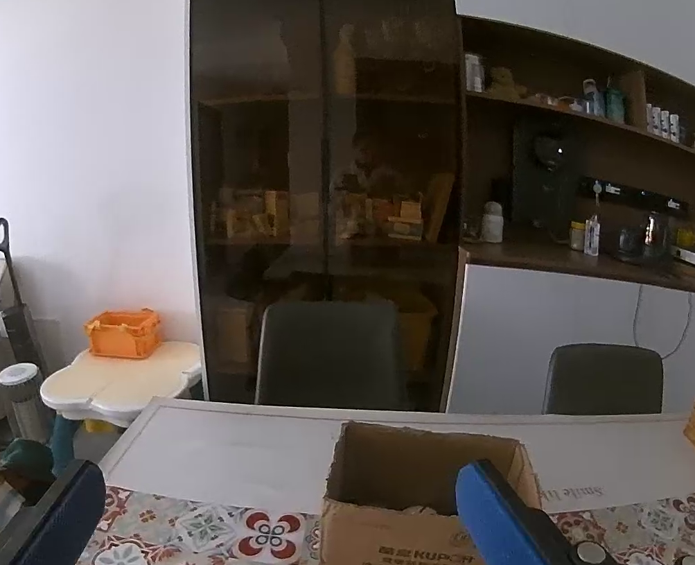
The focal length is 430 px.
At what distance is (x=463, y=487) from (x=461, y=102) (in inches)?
51.63

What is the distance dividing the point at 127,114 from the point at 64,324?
3.528 feet

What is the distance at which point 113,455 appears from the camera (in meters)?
0.616

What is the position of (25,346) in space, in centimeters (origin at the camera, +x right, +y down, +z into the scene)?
(-147.6, 25.2, 154.0)

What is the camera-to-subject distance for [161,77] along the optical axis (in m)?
1.529

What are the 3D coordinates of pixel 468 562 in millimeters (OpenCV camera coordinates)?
(143, 290, 372)

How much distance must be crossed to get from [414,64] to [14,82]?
188.5 cm

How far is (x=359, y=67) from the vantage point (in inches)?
47.87

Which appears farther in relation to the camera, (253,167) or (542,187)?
(542,187)

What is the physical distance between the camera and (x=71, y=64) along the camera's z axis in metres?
1.490

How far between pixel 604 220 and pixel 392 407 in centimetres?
123.1

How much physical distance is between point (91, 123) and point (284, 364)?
1423mm

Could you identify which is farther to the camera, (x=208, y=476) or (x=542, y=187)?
(x=542, y=187)

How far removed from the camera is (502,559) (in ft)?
0.263

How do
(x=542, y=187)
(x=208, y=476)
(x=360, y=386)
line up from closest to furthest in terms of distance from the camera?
(x=208, y=476), (x=360, y=386), (x=542, y=187)

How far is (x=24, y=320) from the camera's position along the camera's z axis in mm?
1525

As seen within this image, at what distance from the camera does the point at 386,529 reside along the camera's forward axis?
377 millimetres

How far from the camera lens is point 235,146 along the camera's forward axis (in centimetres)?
129.8

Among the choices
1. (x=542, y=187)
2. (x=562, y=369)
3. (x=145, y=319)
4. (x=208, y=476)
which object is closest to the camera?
(x=208, y=476)

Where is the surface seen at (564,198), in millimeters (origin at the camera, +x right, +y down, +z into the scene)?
(854, -347, 1498)

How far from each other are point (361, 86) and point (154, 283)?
3.872ft

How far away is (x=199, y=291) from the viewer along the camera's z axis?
4.472ft

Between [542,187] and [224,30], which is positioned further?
[542,187]
